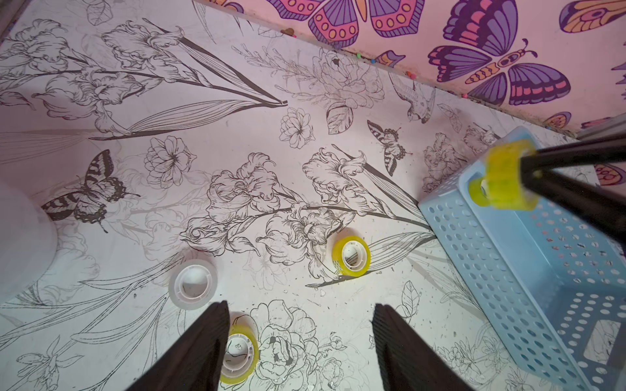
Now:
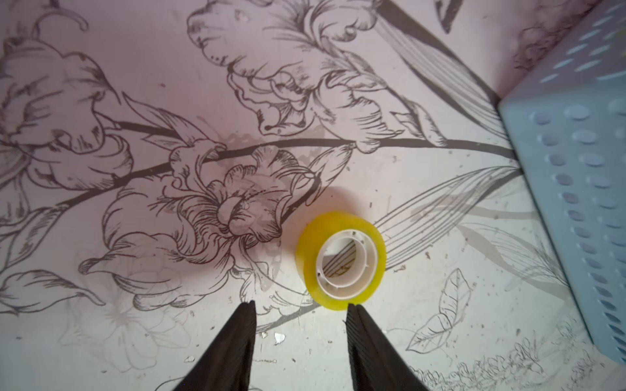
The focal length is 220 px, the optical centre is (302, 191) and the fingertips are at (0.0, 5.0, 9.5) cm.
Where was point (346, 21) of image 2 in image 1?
[352, 169]
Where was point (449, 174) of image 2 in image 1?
[399, 231]
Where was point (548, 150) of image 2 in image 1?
[439, 223]
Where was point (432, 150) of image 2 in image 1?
[389, 219]
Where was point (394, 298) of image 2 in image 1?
[377, 288]
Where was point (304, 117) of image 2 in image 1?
[337, 199]
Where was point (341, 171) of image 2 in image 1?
[351, 221]
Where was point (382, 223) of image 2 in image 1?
[369, 247]
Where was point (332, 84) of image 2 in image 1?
[348, 189]
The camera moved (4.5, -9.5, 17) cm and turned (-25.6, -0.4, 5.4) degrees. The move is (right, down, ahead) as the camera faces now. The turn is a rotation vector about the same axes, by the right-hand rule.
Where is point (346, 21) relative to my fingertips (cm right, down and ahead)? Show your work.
Match in image 1: (352, 169)
Lens distortion: small, but non-square pixels can throw off triangulation
Estimated depth ~ 12.0 cm
Right of the camera ~ 2.4 cm
Down from the camera ~ -8.7 cm
Offset = (right, down, depth) - fingertips = (2.4, -8.7, 12.0) - (0.0, 5.0, 9.5) = (2.4, -13.7, 2.5) cm
Between the fingers? no
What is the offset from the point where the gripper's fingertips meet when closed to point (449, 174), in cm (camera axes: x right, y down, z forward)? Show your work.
Match in image 1: (399, 231)
Lens distortion: small, but non-square pixels can throw off triangulation
Estimated depth ~ 14.9 cm
Right of the camera = (x - centre x) * depth / focal length = (449 - 302) * 14.9 / 220 = 10.0 cm
Down from the camera = (y - centre y) * depth / focal length = (174 - 191) * 14.9 / 220 = -1.2 cm
Offset = (right, down, depth) - fingertips = (10.0, -1.2, 14.9) - (0.0, 5.0, 9.5) = (10.0, -6.2, 5.4) cm
Between the fingers? no
